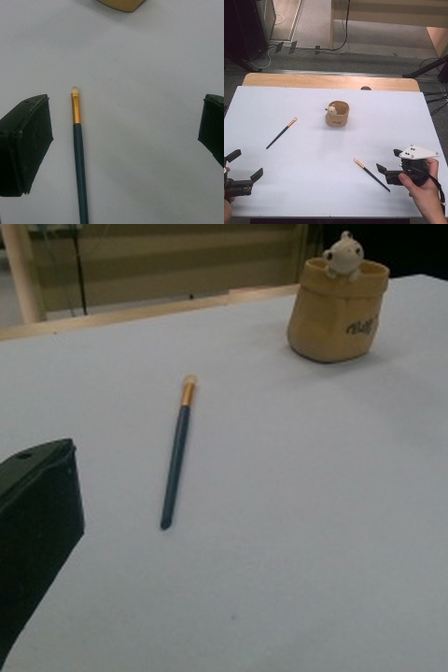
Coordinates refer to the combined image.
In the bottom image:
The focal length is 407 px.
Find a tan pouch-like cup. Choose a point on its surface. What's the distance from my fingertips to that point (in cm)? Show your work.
Where the fingertips would meet: at (274, 455), depth ≈ 11.2 cm
Tan pouch-like cup: at (336, 312), depth ≈ 34.3 cm
Forward = object depth - fingertip depth = 34.3 - 11.2 = 23.1 cm
Right of the fingertips ≈ 7.3 cm
Down from the fingertips ≈ -11.7 cm
Straight-line distance = √(forward² + right² + down²) = √(23.1² + 7.3² + (-11.7)²) = 26.9 cm
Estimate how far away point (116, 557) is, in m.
0.187
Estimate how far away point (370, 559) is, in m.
0.194
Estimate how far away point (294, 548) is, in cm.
19.8
